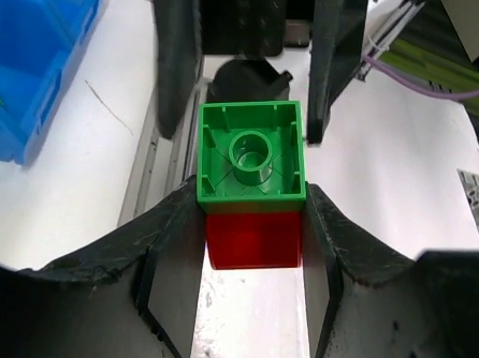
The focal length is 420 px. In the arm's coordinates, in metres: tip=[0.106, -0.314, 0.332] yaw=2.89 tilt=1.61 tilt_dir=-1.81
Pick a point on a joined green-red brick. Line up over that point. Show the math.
Joined green-red brick: at (250, 159)
Spot straight below the gripper: (253, 190)
Offset right in the image ≈ -0.007 m
Offset up in the image ≈ 0.001 m
Image right, in the arm's axes = (cos(yaw), sin(yaw)) = (cos(2.89), sin(2.89)) = (-0.969, 0.249)
Image up, in the arm's axes = (-sin(yaw), cos(yaw)) = (-0.249, -0.969)
Move = offset right · image right + offset up · image up = -0.007 · (-0.969, 0.249) + 0.001 · (-0.249, -0.969) = (0.007, -0.003) m
Goal = tip + move = (0.106, -0.314) + (0.007, -0.003) = (0.113, -0.317) m
Distance to move = √(0.007² + (-0.003)²) = 0.008 m
Lined up to begin with (within 0.02 m)? 0.008 < 0.02, so yes
